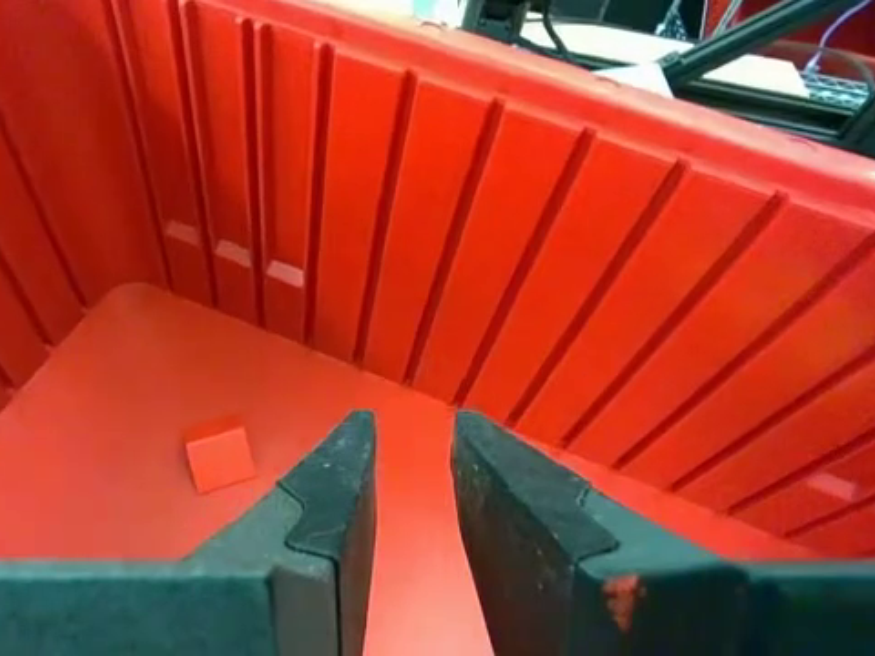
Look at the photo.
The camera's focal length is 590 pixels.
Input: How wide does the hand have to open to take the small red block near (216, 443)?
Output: roughly 3.2 cm
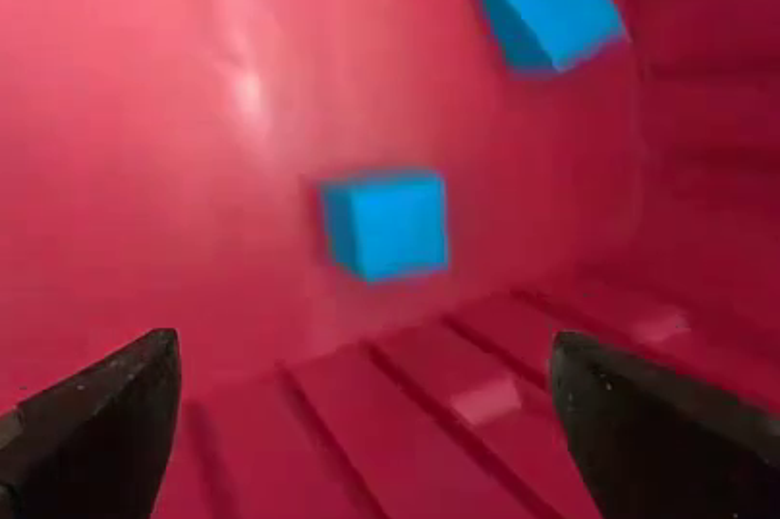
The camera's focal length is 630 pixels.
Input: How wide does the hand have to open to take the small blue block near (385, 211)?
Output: roughly 3.8 cm
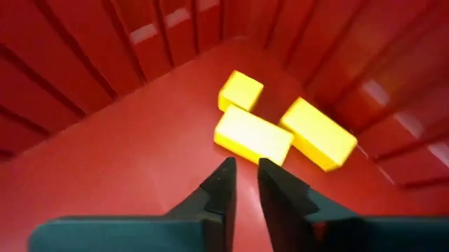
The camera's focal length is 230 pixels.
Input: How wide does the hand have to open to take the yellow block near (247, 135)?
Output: roughly 3.8 cm
